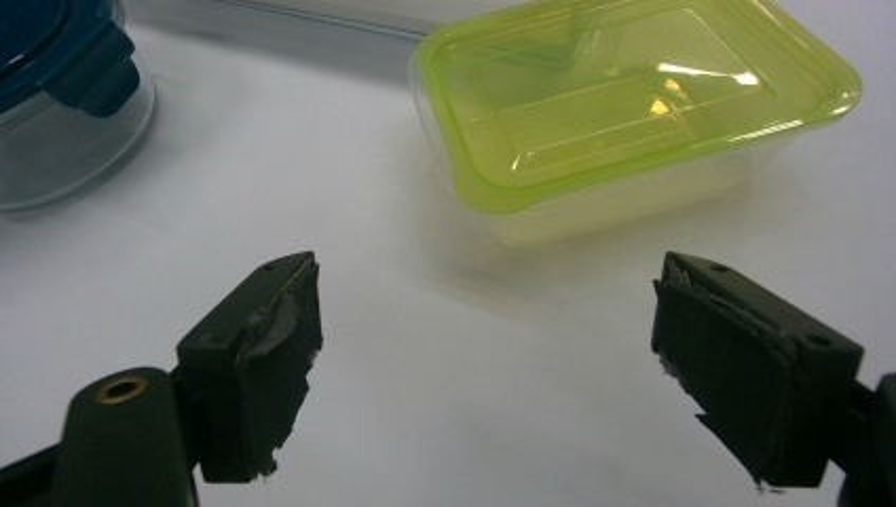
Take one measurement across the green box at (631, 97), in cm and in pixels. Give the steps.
Actual size ≈ 14.9 cm
Edge pixels: (432, 151), (824, 46)
Apparent size = √((824 - 432)² + (151 - 46)²) = 406 px
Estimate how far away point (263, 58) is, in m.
0.305
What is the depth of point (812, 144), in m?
0.216
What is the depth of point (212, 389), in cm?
6.5
